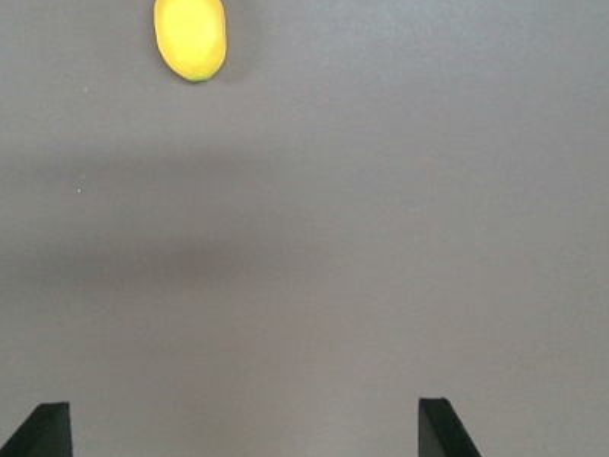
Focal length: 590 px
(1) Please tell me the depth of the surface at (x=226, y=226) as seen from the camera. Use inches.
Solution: 22.6in.
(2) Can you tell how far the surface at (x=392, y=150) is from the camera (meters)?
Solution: 0.559m.
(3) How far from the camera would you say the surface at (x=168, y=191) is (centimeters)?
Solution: 56.5cm.
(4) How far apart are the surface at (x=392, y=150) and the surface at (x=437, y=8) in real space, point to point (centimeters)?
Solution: 13.4cm.
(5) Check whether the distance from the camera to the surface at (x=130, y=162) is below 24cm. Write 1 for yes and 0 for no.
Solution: 0
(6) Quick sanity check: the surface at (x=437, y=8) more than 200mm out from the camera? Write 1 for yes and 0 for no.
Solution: 1
